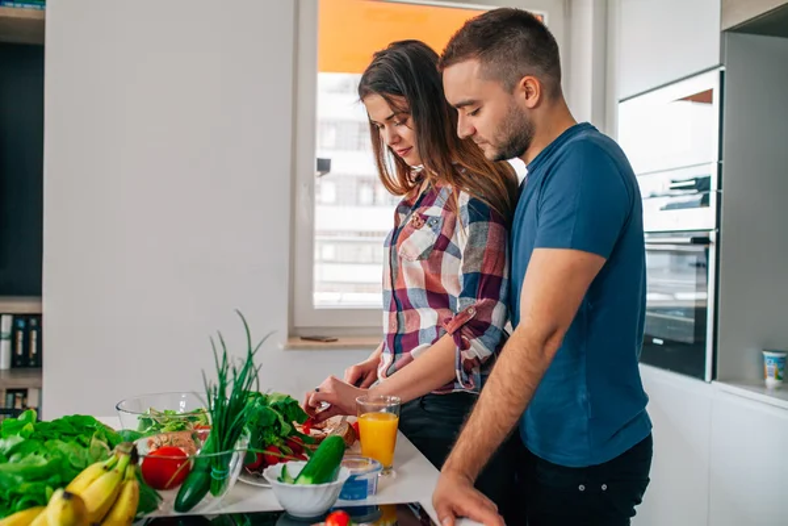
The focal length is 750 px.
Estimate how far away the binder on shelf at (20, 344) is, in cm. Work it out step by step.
Edge pixels: (20, 315), (18, 367)
True size ≈ 19.5 cm
Apparent size = sqrt((20 - 18)^2 + (367 - 315)^2) = 52 px
Depth = focal length * true size / apparent size = 750 * 19.5 / 52 = 281.2 cm
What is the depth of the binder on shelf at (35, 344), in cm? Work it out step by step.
Edge pixels: (34, 315), (34, 367)
True size ≈ 19.5 cm
Apparent size = 367 - 315 = 52 px
Depth = focal length * true size / apparent size = 750 * 19.5 / 52 = 281.2 cm
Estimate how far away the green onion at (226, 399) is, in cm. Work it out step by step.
Edge pixels: (237, 310), (192, 508)
True size ≈ 28.1 cm
Apparent size = sqrt((237 - 192)^2 + (508 - 310)^2) = 203 px
Depth = focal length * true size / apparent size = 750 * 28.1 / 203 = 103.8 cm
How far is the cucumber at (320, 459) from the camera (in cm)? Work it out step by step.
Edge pixels: (341, 435), (306, 484)
True size ≈ 8.3 cm
Apparent size = sqrt((341 - 306)^2 + (484 - 435)^2) = 60 px
Depth = focal length * true size / apparent size = 750 * 8.3 / 60 = 103.8 cm
